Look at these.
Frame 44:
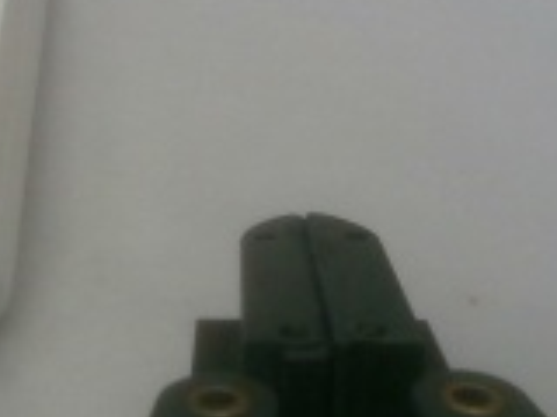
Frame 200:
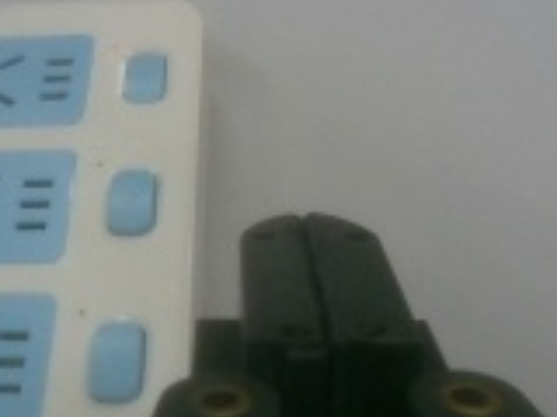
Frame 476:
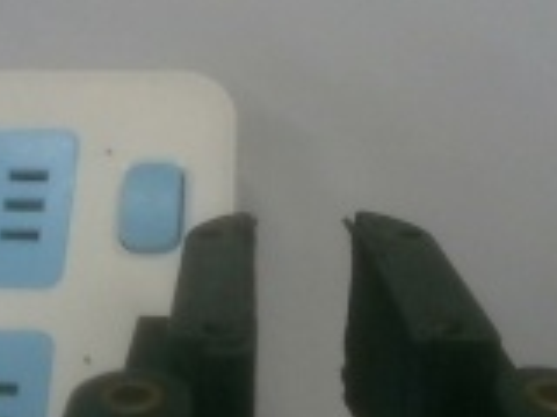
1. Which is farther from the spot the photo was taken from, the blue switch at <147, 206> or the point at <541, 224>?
the point at <541, 224>
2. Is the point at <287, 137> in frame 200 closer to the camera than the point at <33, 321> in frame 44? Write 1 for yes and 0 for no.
0
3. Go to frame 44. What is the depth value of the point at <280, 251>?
roughly 0.108 meters
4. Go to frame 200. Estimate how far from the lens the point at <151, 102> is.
roughly 0.200 meters
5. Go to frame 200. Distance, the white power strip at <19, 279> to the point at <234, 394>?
roughly 0.116 meters
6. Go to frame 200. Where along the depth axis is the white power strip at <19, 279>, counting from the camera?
roughly 0.175 meters
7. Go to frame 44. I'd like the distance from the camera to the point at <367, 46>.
roughly 0.267 meters
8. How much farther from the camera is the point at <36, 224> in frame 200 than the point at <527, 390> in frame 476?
0.111 meters
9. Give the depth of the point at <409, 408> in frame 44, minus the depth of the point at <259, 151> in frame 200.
-0.168 meters
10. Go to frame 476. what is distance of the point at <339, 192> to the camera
roughly 0.182 meters
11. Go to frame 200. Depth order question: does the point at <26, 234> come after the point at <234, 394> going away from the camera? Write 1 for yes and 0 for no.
1
